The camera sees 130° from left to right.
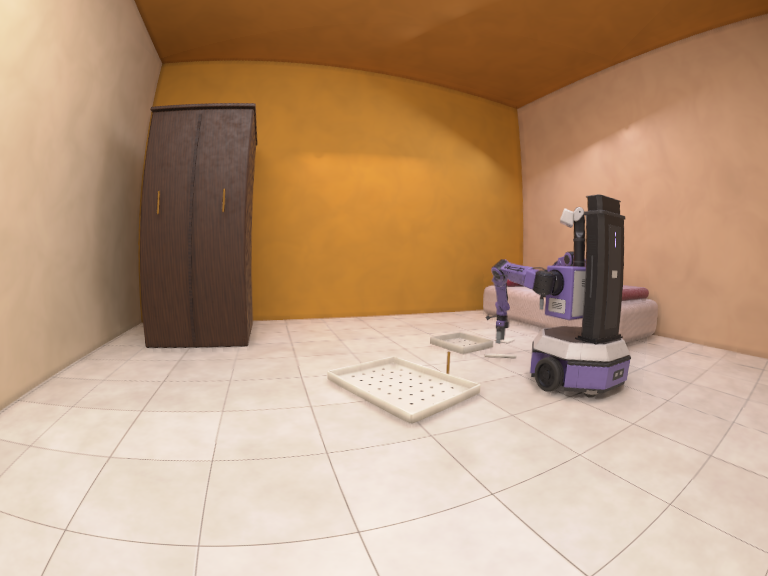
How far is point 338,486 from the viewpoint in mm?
786

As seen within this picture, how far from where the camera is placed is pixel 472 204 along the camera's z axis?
373.6 centimetres

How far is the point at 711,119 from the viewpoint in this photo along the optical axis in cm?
154.8

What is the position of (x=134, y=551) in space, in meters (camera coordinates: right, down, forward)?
(-0.527, 0.557, 0.414)

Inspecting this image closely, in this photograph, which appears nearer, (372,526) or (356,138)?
(372,526)

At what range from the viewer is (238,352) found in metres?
1.992

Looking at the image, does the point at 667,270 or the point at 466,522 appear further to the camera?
the point at 667,270

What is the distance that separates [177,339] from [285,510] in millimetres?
1744

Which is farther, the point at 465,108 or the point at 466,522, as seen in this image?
the point at 465,108

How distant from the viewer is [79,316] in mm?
1522

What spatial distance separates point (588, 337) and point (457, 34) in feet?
9.055

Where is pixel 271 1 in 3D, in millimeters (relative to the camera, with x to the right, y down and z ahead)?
(-891, -2269, 1886)

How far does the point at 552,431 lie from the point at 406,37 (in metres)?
3.218

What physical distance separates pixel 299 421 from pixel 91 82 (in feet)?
7.898

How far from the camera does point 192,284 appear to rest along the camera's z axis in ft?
6.481

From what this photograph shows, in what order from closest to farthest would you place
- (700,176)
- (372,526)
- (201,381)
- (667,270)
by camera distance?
(372,526)
(201,381)
(700,176)
(667,270)

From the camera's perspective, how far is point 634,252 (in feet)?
8.276

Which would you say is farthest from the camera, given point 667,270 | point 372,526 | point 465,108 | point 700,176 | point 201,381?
point 465,108

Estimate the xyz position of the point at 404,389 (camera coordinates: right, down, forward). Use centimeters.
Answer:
(9.3, 46.2, 148.7)

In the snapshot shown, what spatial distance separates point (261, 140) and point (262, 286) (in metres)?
1.421

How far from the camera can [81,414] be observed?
35.29 inches

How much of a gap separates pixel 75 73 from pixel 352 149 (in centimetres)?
260.5

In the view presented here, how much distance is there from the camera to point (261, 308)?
3.063 m
